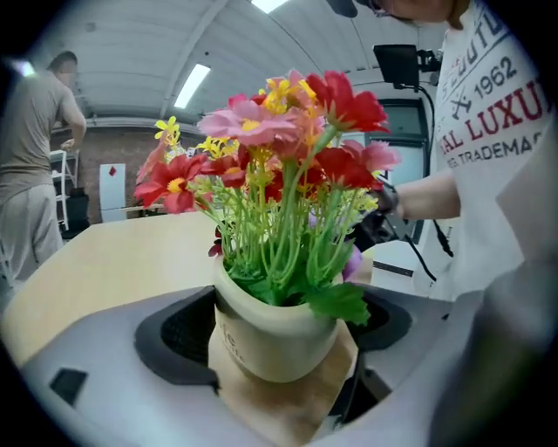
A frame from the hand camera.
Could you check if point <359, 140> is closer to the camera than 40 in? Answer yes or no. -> No
